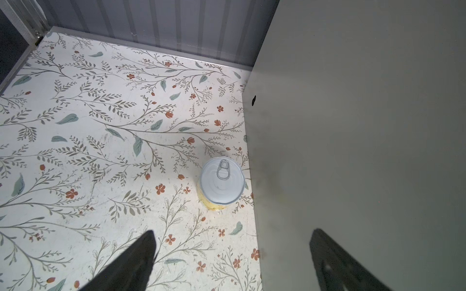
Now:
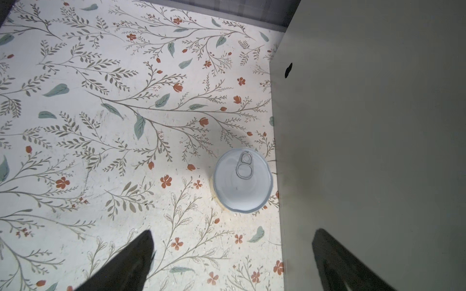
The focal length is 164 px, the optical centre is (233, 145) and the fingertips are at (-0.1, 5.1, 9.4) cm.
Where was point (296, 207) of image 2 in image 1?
[268, 204]
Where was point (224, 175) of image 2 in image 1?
[208, 179]
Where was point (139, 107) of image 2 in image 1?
[137, 130]
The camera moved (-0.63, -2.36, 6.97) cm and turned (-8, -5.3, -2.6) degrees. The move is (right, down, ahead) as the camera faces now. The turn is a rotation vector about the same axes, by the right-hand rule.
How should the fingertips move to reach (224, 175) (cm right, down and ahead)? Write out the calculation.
Match in image 1: (208, 179)
Lens distortion: small, but non-square pixels can throw off triangulation
Depth by eye ≈ 19.5 cm
Right of the camera ≈ -1.0 cm
Down from the camera ≈ 3.4 cm
Offset = (right, down, depth) − fingertips = (-1.0, 3.4, 19.5) − (-0.1, 5.1, 9.4) = (-0.9, -1.7, 10.1) cm
Is that point where the fingertips would close? no
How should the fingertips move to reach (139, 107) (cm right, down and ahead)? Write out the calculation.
Match in image 1: (137, 130)
Lens distortion: small
With the camera's turn undone = (137, 130) rotated by (8, 5.3, 2.6) degrees = (156, 104)
Parallax in x = 156 − 139 = 17 px
Pixels from centre = 156 − 233 = -77 px
Depth = (focal length × move right − pixels from centre × move ahead) ÷ parallax = (164 × (-0.63) − (-77) × 6.97) ÷ 17 = (-103.32 − (-536.69)) ÷ 17 = 433.37 ÷ 17 = 25.5 cm
Right of the camera ≈ -14.7 cm
Down from the camera ≈ -5.6 cm
Offset = (right, down, depth) − fingertips = (-14.7, -5.6, 25.5) − (-0.1, 5.1, 9.4) = (-14.6, -10.7, 16.1) cm
Is that point where the fingertips would close? no
